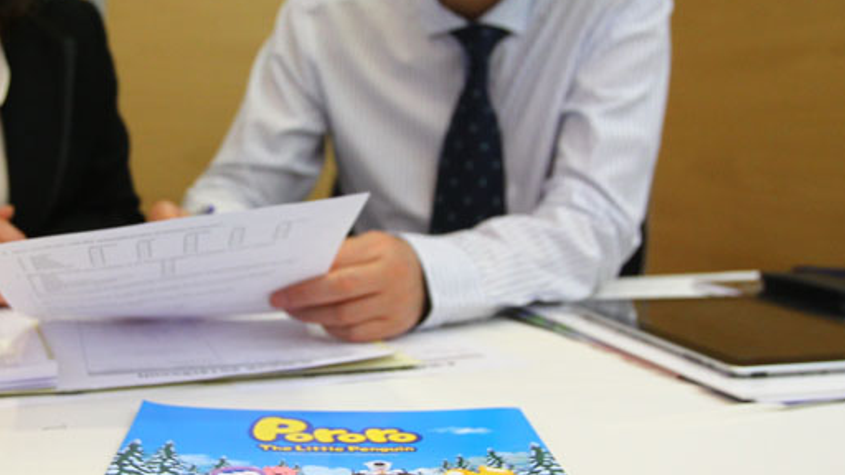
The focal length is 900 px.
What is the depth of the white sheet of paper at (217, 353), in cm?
71.2
